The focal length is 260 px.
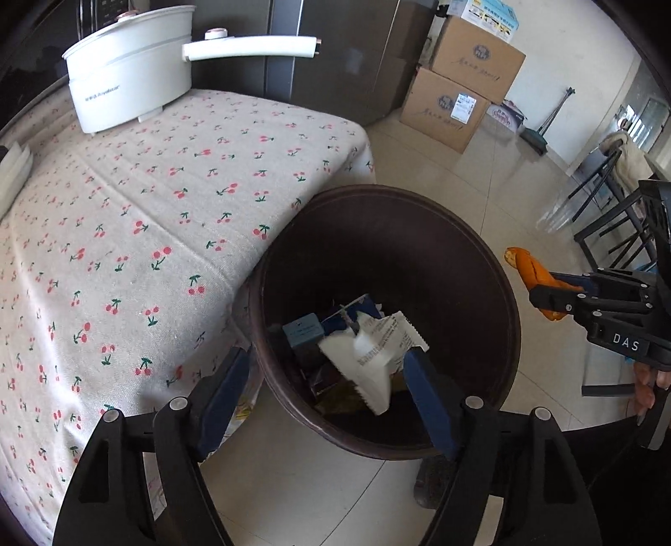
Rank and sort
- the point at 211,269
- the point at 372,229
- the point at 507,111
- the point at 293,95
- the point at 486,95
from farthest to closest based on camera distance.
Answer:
the point at 507,111 → the point at 486,95 → the point at 293,95 → the point at 372,229 → the point at 211,269

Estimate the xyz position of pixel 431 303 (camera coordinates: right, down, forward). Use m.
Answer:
(0.152, 0.029, 0.356)

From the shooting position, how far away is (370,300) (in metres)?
0.386

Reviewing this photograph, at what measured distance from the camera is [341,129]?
0.259 meters

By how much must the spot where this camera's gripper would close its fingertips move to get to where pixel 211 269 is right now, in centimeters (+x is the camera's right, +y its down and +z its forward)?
(-7.1, -4.3, 1.4)

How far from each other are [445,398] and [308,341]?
0.798 feet

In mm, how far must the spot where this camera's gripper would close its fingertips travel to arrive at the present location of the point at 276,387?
51

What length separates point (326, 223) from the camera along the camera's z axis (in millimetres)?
257

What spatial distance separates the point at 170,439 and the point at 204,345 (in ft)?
0.335

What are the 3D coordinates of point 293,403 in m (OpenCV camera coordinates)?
(-0.021, 0.074, 0.147)

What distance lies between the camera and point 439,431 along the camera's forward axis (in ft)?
0.224

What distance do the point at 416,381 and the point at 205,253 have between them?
139 millimetres

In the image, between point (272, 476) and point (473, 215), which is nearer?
point (272, 476)

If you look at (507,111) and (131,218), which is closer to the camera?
(131,218)

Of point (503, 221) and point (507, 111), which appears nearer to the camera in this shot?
point (503, 221)

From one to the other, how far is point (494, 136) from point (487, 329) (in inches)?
68.25

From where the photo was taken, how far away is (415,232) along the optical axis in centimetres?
30.1

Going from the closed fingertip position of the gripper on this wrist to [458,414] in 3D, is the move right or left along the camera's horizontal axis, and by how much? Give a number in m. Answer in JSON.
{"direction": "right", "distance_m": 0.042}

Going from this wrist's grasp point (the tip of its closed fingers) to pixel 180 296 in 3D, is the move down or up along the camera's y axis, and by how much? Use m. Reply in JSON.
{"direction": "up", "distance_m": 0.027}

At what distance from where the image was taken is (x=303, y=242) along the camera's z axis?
245 mm

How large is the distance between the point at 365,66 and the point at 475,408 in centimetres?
81.2

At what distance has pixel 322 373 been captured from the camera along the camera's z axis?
0.360 metres

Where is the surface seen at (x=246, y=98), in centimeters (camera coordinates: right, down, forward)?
(-12.2, -27.6, 29.8)

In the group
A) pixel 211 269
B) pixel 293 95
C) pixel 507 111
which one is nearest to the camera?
pixel 211 269

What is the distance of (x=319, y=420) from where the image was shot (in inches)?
5.52

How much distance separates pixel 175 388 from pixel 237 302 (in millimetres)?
72

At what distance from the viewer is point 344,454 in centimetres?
36.7
